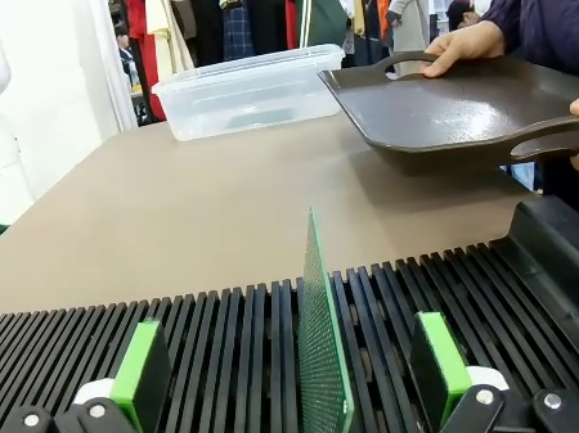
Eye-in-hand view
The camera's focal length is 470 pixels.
Q: Could you figure out which of the spot at (x=21, y=195) and the spot at (x=264, y=72) is farther away?
A: spot at (x=21, y=195)
Q: What is the range offset of the spot at (x=465, y=57) behind the spot at (x=270, y=276) (inches)? Number only.
A: 11.5
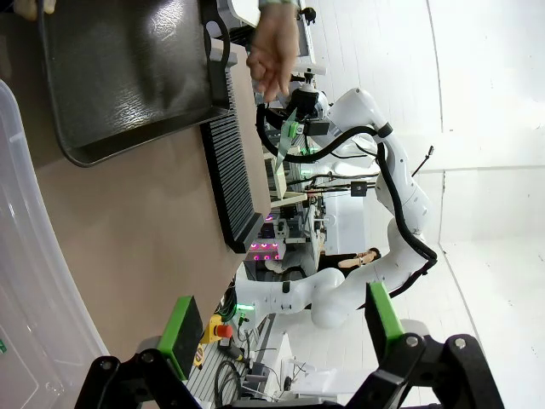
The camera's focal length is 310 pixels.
Q: Could you figure out which of the dark tray at (x=129, y=69) and the rack at (x=231, y=170) is farther away?
A: rack
Q: What is the range offset of the spot at (x=430, y=94) behind the spot at (x=331, y=188) (inches)? Number only.
A: 43.4
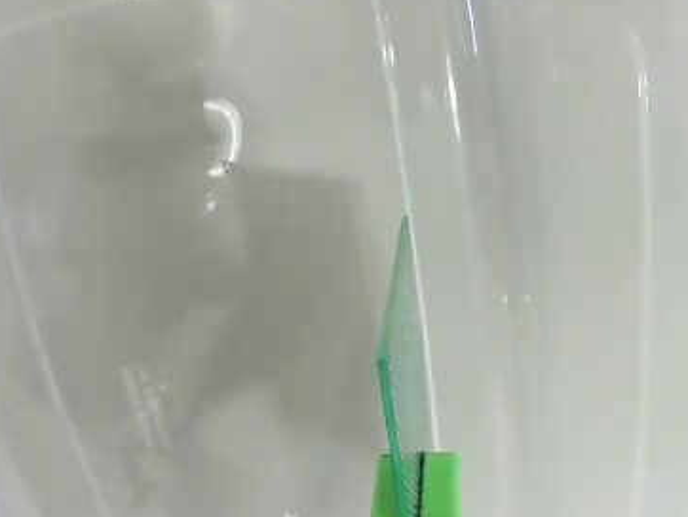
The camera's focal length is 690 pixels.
Q: Could you figure out which of the spot at (x=267, y=82) and the spot at (x=438, y=335) is farther away?
A: spot at (x=438, y=335)
